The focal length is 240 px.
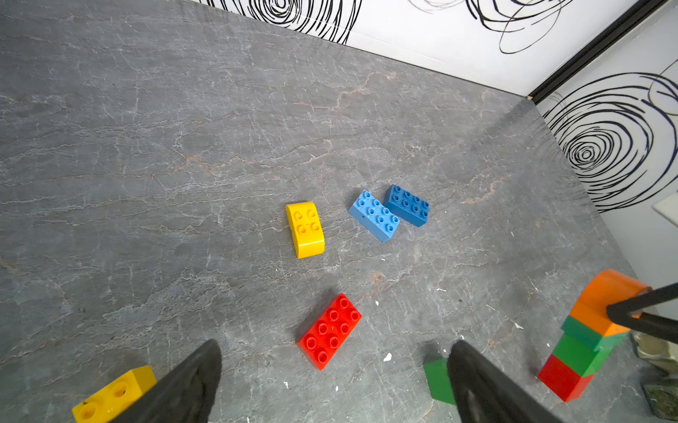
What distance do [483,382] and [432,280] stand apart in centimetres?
26.5

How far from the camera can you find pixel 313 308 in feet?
0.836

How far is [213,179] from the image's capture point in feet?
0.898

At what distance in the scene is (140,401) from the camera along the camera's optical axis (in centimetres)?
6.3

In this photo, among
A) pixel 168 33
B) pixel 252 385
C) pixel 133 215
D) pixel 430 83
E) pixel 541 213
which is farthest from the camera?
pixel 430 83

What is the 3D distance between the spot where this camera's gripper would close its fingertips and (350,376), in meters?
0.180

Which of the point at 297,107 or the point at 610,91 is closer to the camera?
the point at 297,107

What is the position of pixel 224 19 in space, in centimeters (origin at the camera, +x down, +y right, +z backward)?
(-30.0, -18.2, -38.6)

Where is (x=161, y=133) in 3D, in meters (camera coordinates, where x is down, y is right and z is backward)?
(-0.089, -0.204, -0.275)

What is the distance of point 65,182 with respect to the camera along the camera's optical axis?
0.736 ft

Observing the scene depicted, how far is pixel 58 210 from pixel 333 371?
292mm

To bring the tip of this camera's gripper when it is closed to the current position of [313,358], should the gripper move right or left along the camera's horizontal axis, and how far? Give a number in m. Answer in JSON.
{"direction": "left", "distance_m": 0.021}

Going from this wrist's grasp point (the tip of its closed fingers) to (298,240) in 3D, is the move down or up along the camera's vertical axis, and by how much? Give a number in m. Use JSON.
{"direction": "up", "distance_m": 0.024}

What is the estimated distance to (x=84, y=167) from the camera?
0.767ft

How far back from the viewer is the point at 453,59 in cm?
58.0

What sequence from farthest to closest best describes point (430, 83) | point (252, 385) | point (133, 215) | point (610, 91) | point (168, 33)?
point (610, 91), point (430, 83), point (168, 33), point (133, 215), point (252, 385)

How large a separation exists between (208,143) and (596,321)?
0.478m

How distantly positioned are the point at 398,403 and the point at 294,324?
5.26 inches

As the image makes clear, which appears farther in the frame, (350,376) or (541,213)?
(541,213)

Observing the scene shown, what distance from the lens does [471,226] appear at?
1.281 ft

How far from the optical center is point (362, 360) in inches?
9.90

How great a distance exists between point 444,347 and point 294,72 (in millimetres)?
436

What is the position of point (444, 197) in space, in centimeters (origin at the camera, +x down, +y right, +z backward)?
(-2.7, 18.0, -39.6)

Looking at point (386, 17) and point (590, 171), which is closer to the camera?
point (386, 17)

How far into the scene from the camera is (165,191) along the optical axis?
251mm

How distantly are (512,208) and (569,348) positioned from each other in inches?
9.53

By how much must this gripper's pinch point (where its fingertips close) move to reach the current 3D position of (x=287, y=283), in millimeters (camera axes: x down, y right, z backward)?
(19, -53, -161)
